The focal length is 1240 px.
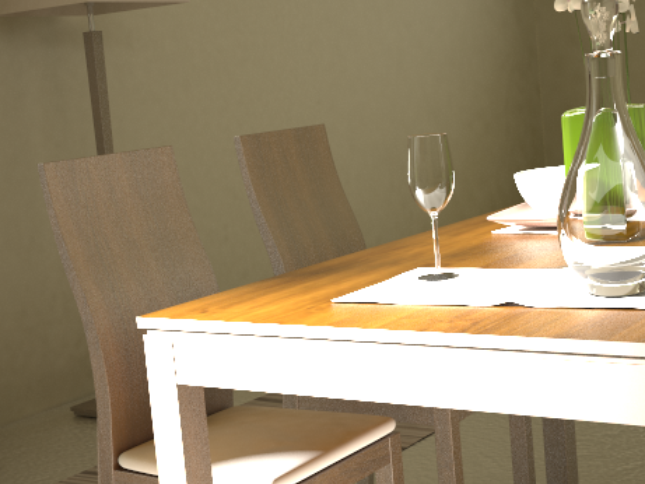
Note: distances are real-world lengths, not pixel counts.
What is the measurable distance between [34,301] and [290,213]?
1997mm

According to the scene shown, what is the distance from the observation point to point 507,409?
5.14ft

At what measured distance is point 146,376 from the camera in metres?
2.38

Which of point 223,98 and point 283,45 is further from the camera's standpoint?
point 283,45

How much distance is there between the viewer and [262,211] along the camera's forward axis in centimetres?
278

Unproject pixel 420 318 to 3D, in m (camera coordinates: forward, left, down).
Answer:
(1.70, -0.13, 0.10)

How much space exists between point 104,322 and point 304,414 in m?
0.43

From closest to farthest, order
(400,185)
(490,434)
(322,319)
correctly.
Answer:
(322,319) < (490,434) < (400,185)

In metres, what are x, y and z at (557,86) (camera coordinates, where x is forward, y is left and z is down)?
(7.94, -1.52, -1.01)

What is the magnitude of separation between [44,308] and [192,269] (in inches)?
87.4

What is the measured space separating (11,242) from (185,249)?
212 cm

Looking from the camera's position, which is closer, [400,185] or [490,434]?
[490,434]

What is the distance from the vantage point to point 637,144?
5.52ft

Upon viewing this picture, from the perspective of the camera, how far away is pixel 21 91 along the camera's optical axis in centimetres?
452

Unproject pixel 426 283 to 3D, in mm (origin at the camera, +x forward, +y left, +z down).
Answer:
(1953, -163, 65)

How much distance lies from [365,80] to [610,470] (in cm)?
335

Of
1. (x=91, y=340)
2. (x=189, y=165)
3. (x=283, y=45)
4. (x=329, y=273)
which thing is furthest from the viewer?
(x=283, y=45)

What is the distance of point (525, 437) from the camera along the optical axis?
289 centimetres

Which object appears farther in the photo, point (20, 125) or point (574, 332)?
point (20, 125)

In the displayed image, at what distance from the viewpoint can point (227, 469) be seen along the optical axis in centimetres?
216

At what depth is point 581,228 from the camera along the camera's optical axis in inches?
65.8

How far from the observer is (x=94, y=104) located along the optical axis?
4.39 meters

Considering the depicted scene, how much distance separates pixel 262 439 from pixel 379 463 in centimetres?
24
